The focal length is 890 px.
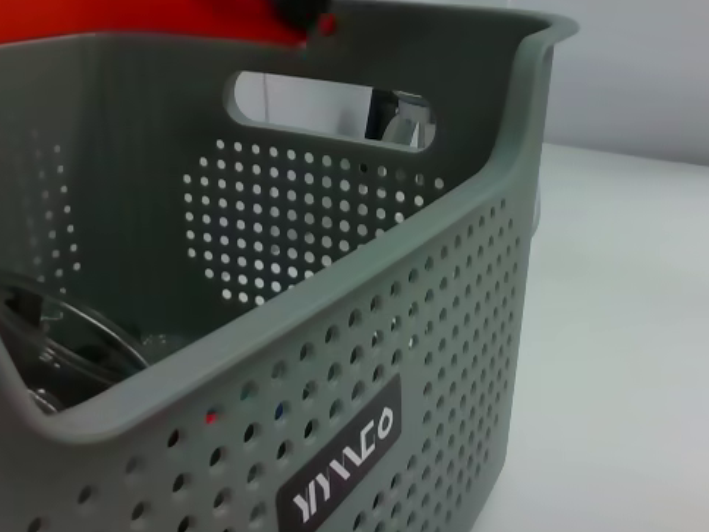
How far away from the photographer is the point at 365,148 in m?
0.412

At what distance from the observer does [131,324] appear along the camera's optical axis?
1.577 ft

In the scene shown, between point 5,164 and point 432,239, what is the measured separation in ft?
0.837

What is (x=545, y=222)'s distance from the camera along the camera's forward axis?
701 mm

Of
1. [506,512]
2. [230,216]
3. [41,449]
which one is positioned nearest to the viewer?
[41,449]

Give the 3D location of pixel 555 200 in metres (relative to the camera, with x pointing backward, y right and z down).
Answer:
(-0.751, 0.171, -0.056)

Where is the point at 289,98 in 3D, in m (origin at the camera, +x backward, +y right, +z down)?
(-0.621, -0.045, -0.116)

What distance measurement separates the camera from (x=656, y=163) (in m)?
0.856

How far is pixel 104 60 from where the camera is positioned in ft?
1.435

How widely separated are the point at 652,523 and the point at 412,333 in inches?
7.11

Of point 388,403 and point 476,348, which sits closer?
point 388,403

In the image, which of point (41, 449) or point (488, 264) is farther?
point (488, 264)

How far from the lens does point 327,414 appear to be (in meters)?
0.215

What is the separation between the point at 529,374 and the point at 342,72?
0.193m

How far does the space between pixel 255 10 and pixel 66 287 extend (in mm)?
164

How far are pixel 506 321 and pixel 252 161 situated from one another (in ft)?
0.556

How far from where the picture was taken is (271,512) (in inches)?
7.94

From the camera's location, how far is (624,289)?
0.580m

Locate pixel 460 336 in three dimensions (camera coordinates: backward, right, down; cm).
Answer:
(-28.4, 3.4, 2.3)

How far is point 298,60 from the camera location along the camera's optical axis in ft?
1.347

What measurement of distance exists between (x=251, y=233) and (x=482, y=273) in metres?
0.189

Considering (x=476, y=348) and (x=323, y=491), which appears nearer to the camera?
(x=323, y=491)

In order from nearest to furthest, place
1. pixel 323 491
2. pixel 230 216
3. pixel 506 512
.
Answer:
pixel 323 491, pixel 506 512, pixel 230 216
